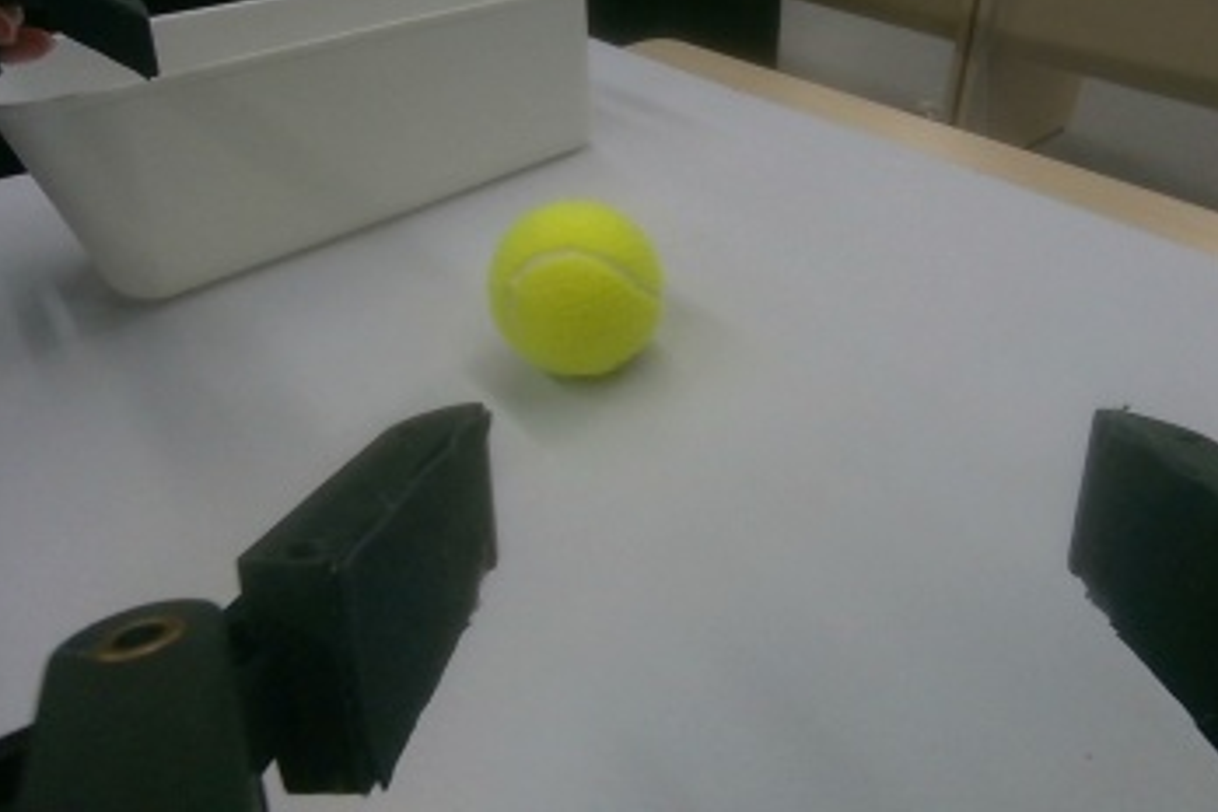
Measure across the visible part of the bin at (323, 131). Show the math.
Actual span: about 26.1 cm
Edge pixels: (45, 186), (587, 45)
Span in pixels = sqrt((587 - 45)^2 + (186 - 45)^2) = 560 px
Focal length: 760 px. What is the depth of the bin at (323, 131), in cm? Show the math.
Distance = focal length * actual span / span in pixels = 760 * 26.1 / 560 = 35.4 cm
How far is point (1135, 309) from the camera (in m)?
0.34
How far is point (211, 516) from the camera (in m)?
0.26
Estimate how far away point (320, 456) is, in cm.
27.7
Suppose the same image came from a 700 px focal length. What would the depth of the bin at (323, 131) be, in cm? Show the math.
Distance = focal length * actual span / span in pixels = 700 * 26.1 / 560 = 32.6 cm
